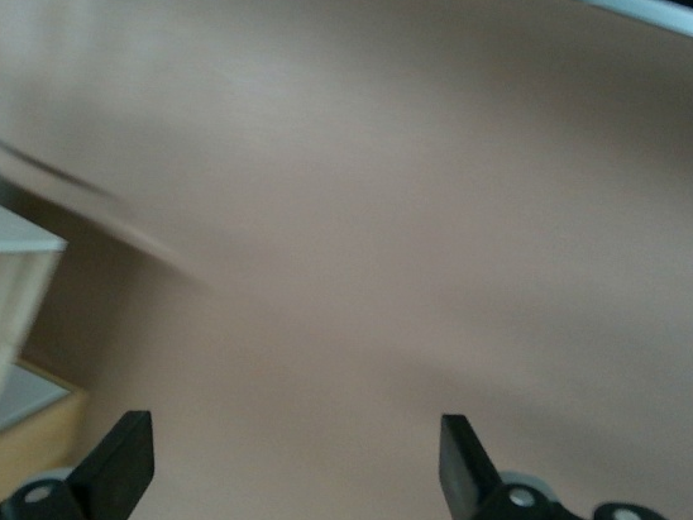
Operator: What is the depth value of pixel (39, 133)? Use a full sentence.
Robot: Relative to the camera, pixel (39, 133) sits at a depth of 46.6 cm.
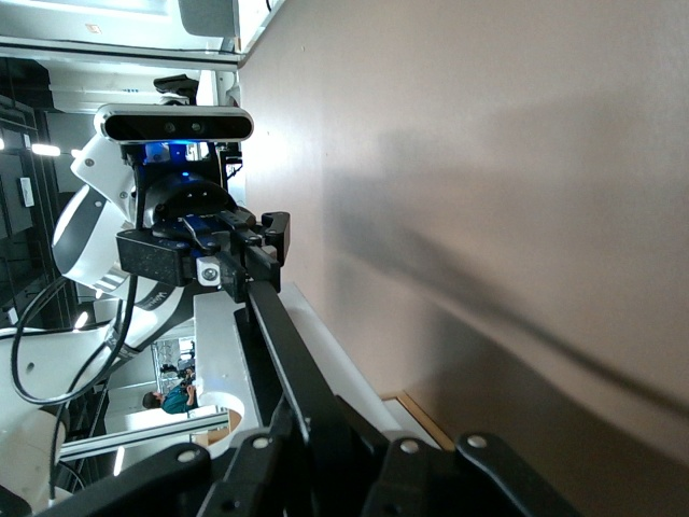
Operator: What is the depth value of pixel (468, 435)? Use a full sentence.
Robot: Relative to the camera, pixel (468, 435) sits at a depth of 11.3 cm.
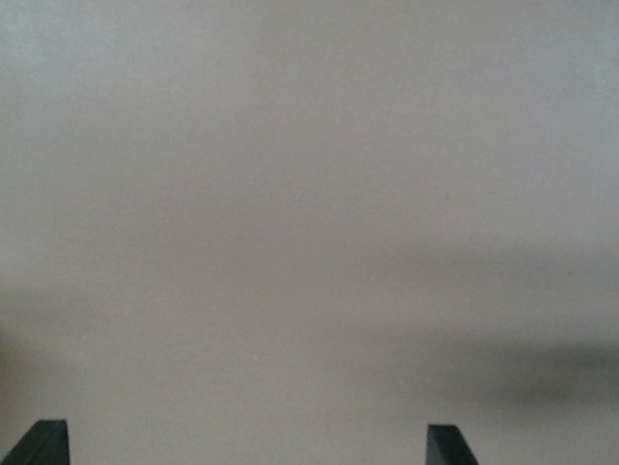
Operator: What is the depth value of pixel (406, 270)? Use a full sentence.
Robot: Relative to the camera, pixel (406, 270) sits at a depth of 53.0 cm.
